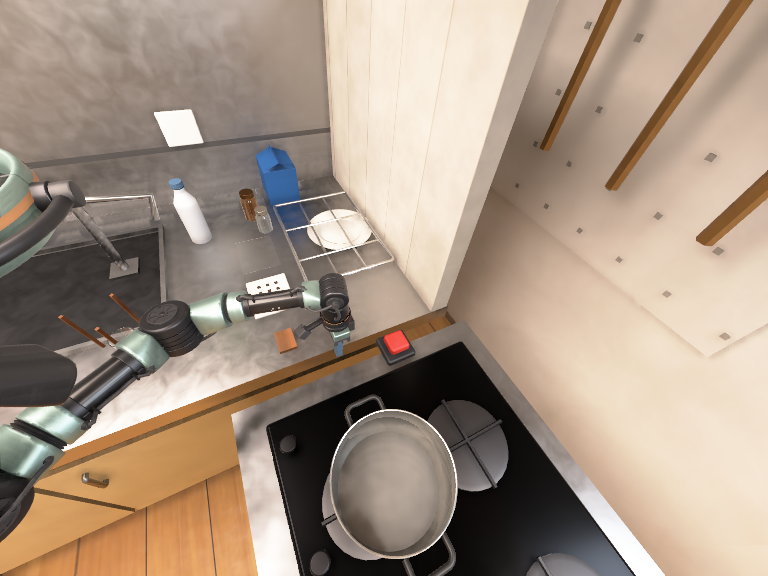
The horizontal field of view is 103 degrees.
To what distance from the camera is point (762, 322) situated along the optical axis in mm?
741

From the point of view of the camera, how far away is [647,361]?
1.015 meters

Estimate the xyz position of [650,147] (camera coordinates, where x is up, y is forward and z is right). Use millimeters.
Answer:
(387, 836, 733)

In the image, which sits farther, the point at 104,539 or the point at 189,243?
the point at 104,539

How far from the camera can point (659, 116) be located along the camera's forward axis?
0.703m

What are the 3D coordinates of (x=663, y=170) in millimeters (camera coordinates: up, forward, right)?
(319, 825, 759)

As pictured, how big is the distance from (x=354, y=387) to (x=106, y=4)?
4.166 feet

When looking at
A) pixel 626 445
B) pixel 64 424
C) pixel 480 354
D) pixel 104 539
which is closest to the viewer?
pixel 64 424

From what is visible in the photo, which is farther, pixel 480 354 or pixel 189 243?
pixel 189 243

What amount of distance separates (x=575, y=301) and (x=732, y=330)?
16.99 inches

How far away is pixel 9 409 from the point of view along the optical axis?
72.5cm

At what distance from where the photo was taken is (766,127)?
2.132ft

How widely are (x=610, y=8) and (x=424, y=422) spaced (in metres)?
1.048

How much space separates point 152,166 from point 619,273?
1.734 meters

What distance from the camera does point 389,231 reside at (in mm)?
1121

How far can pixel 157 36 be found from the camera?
3.091 ft

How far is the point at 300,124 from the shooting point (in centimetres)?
130.5

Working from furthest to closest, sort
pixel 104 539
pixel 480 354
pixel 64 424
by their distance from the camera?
pixel 104 539 → pixel 480 354 → pixel 64 424

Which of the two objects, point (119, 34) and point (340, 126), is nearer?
point (119, 34)

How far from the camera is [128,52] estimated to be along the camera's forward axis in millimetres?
939

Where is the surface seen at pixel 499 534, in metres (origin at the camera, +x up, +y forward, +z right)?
(-0.480, 0.591, 0.225)

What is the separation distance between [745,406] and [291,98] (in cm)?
177.6

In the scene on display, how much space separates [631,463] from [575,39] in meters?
1.506
